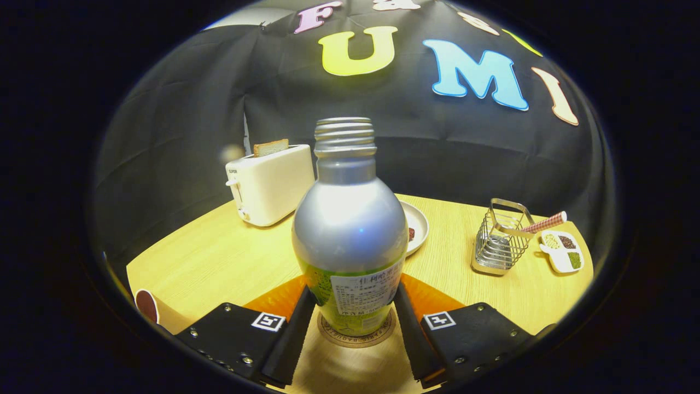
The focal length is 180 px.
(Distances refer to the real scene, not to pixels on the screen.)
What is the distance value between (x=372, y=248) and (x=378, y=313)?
7.7 centimetres

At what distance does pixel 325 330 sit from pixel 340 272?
13.0 cm

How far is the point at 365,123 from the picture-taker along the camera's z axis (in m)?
0.08

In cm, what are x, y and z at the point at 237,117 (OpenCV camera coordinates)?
(-61.5, -51.7, 67.2)

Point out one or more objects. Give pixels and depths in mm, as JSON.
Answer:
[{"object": "bottle", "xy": [350, 235], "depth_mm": 73}, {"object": "coaster", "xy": [356, 335], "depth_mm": 126}]

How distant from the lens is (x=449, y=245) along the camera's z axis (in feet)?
0.91

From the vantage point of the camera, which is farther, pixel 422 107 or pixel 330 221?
pixel 422 107

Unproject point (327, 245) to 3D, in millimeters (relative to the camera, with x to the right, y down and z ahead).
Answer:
(-12, 20, 74)

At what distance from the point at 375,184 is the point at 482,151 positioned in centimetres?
49.5

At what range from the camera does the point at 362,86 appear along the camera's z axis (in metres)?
0.46

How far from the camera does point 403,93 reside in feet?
1.37

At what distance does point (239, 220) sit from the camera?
1.360 ft

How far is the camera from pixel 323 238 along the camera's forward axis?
0.07 meters

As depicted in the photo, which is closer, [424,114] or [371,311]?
[371,311]

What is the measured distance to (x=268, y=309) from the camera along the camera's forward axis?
3.09 inches

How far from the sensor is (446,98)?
372 millimetres

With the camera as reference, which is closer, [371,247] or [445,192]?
[371,247]

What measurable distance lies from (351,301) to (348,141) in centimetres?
9.6
